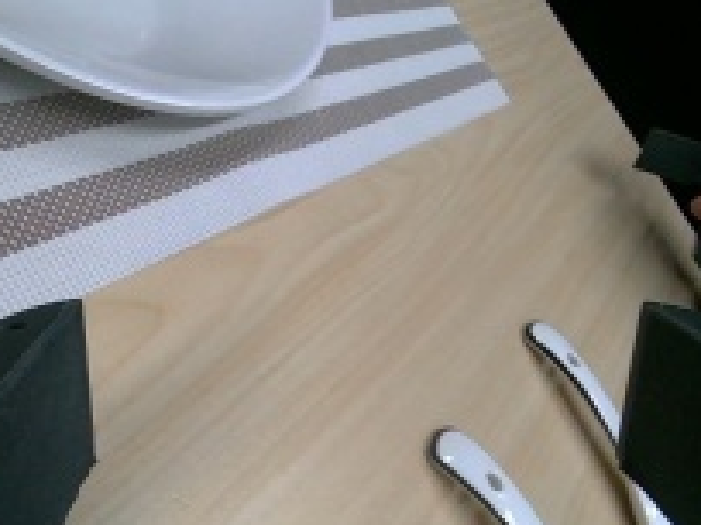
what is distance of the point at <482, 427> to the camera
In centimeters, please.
24.6 centimeters or so.

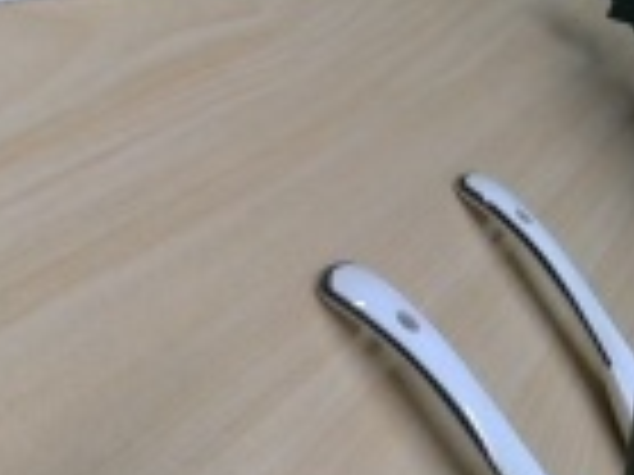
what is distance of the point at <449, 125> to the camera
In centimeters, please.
32.4 centimeters or so.

